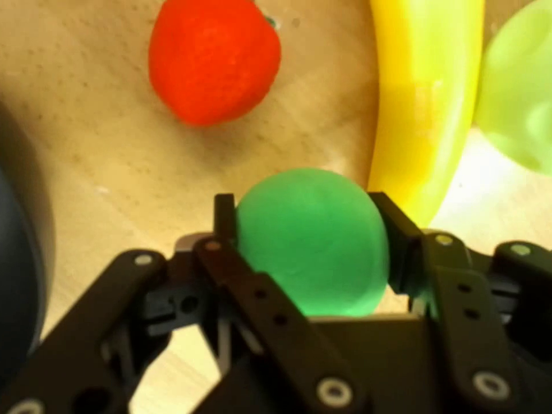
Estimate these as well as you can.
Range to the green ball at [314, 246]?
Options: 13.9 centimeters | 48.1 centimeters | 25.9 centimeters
13.9 centimeters
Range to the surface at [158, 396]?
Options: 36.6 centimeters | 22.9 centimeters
22.9 centimeters
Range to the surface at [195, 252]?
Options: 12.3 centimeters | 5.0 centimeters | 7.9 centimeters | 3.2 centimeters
12.3 centimeters
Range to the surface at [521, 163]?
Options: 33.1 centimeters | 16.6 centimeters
16.6 centimeters
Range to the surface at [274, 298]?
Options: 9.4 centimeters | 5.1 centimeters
9.4 centimeters
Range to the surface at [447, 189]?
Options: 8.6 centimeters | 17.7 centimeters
17.7 centimeters
